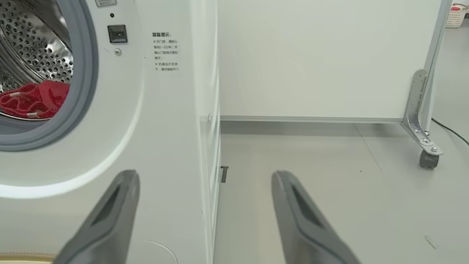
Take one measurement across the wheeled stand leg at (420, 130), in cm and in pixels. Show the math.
Real size ≈ 24.9 cm
Opposite edges: (412, 84), (427, 168)
Size in the image = √((427 − 412)² + (168 − 84)²) = 85 px
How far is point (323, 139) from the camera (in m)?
1.090
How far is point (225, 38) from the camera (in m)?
0.945
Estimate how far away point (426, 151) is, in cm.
88.9
